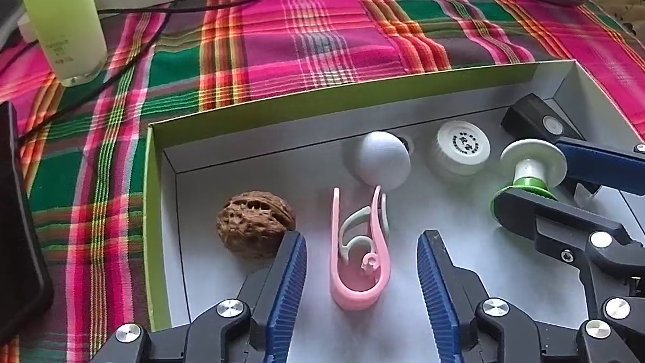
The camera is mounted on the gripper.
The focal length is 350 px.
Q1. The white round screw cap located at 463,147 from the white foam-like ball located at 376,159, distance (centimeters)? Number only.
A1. 4

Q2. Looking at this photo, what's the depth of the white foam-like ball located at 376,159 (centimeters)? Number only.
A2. 14

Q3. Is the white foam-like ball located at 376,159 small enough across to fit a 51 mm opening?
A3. yep

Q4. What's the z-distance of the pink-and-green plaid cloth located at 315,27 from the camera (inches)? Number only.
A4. 9

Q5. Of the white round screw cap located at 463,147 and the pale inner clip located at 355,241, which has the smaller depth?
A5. pale inner clip

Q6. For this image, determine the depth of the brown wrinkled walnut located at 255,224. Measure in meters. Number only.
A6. 0.12

